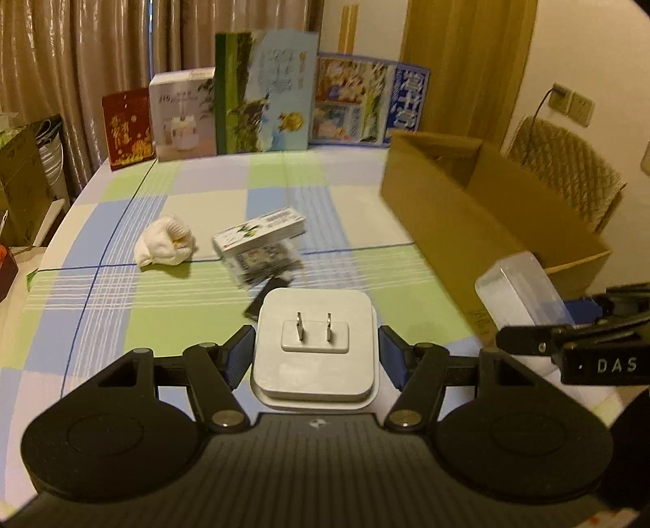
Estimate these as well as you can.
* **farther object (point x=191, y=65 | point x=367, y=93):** point x=191, y=65
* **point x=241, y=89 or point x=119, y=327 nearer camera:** point x=119, y=327
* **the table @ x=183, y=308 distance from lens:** 0.323m
